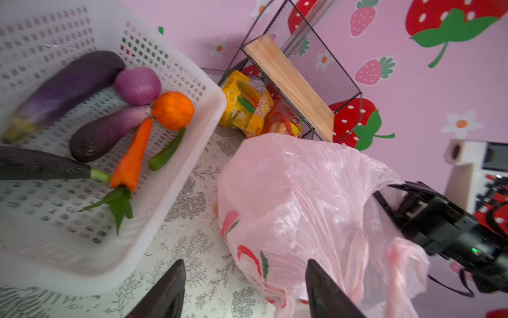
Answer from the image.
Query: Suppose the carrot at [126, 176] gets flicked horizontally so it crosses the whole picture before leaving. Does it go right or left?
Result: Right.
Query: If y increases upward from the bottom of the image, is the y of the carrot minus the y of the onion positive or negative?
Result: Negative.
